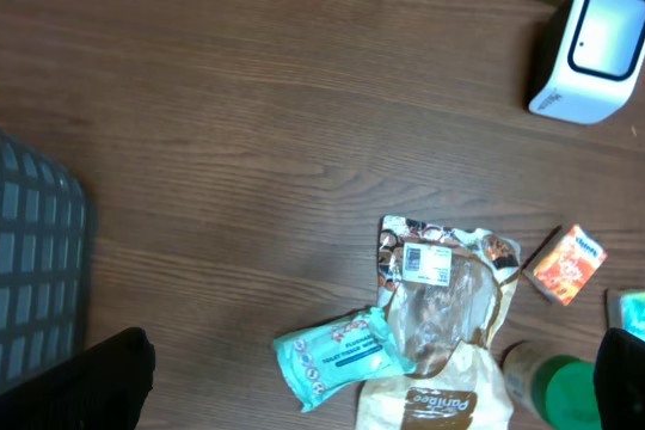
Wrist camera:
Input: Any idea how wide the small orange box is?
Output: 77mm
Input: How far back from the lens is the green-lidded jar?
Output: 342mm
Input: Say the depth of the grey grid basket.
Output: 288mm
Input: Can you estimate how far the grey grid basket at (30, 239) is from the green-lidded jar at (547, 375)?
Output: 437mm
